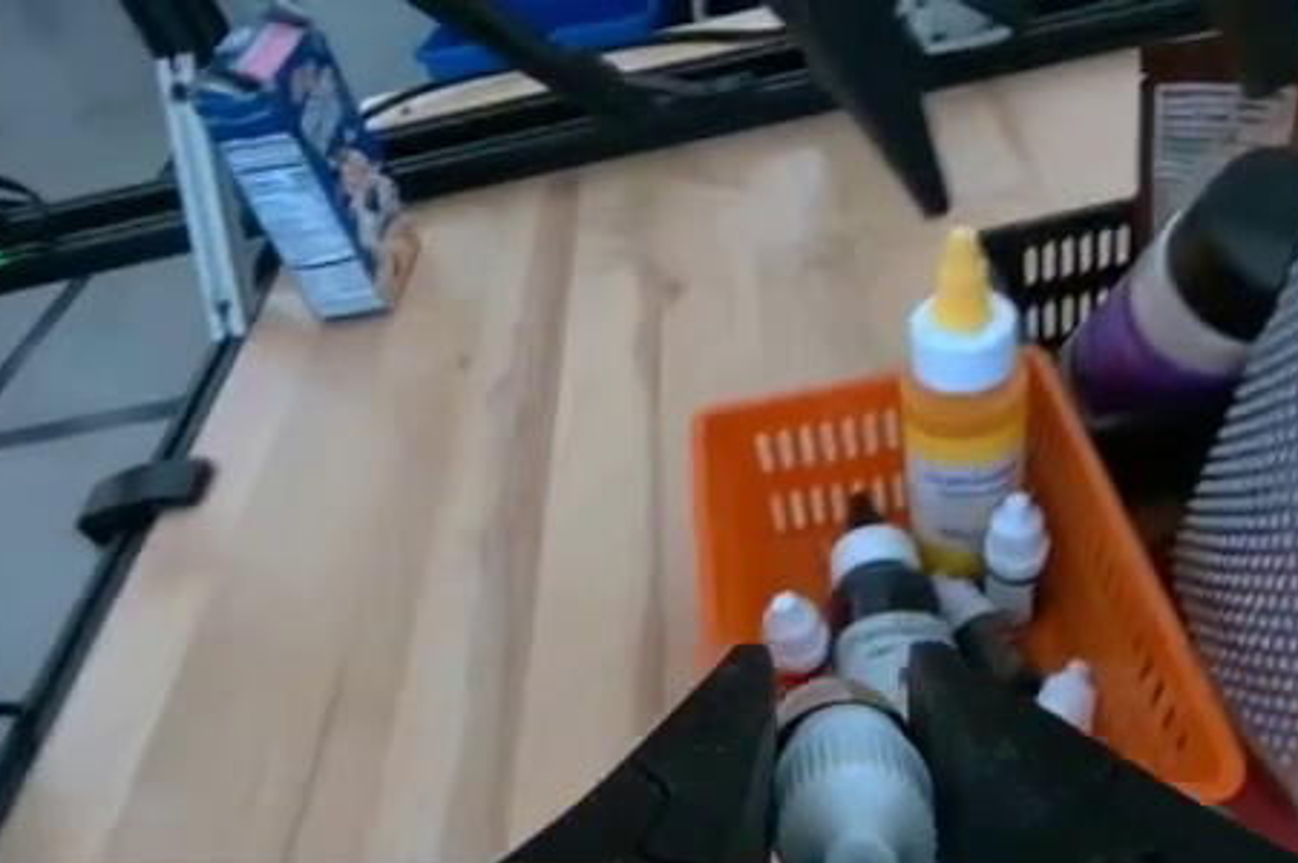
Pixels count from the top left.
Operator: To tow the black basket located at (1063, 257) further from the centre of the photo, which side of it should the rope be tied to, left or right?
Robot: right
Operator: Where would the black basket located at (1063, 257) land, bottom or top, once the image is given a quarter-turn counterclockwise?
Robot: top
